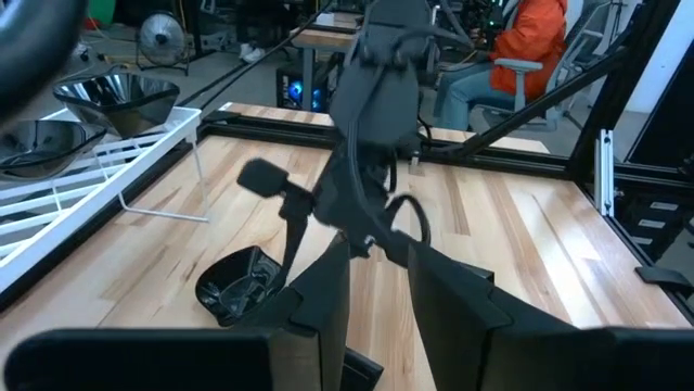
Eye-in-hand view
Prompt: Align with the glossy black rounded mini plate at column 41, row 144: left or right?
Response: left

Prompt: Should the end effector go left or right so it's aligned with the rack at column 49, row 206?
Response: left

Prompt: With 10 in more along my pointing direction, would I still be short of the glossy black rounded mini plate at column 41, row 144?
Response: no

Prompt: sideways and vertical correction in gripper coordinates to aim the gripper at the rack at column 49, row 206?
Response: left: 9.2 in, then down: 1.5 in

